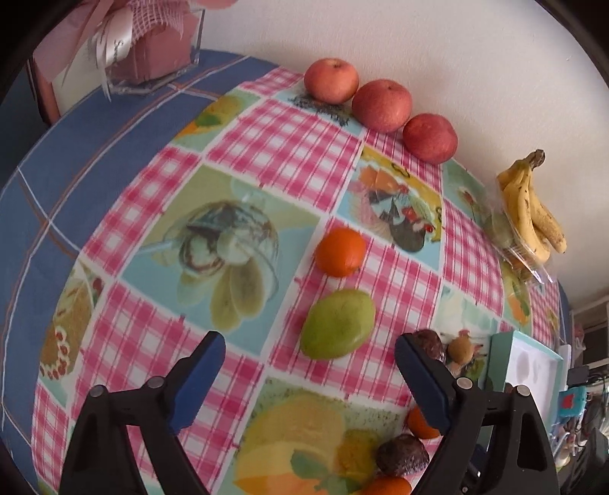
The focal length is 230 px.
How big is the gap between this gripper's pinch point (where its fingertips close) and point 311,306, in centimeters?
3.0

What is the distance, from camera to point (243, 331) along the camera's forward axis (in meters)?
0.141

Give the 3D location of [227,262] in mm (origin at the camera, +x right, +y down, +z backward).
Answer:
(-55, -4, -153)

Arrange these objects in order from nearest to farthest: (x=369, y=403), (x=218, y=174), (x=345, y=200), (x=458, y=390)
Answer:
1. (x=458, y=390)
2. (x=369, y=403)
3. (x=218, y=174)
4. (x=345, y=200)

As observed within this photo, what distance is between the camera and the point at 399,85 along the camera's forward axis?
0.689 feet

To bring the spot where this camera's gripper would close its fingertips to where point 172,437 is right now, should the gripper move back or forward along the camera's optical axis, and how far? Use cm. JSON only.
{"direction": "back", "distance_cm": 8.7}

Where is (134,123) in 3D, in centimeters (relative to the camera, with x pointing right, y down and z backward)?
(-19.2, -16.0, -16.7)

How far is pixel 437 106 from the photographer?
0.251m

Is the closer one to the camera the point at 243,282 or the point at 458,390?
the point at 458,390

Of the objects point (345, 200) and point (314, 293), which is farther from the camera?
point (345, 200)

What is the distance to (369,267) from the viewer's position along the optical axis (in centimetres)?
18.2

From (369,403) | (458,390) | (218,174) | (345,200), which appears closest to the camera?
(458,390)

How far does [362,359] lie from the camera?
157 mm

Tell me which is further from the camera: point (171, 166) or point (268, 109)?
point (268, 109)

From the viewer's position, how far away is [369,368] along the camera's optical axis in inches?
6.14

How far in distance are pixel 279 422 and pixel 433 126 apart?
1.107 ft

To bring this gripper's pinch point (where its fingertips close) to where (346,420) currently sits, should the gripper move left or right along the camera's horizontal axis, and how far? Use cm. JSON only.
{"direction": "right", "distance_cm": 2.7}

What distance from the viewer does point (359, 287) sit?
17.4 cm

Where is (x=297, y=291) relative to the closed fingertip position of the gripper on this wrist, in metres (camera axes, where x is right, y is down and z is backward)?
(-0.007, -0.019, -0.030)

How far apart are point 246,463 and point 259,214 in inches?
7.05

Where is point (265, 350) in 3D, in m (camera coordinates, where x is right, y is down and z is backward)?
(-0.028, 0.053, -0.141)

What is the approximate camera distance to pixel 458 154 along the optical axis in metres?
0.300

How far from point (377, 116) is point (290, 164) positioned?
0.456ft

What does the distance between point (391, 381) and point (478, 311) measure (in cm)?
13.5

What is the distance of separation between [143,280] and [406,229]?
0.221 meters

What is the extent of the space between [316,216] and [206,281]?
9.7cm

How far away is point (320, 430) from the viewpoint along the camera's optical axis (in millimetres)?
131
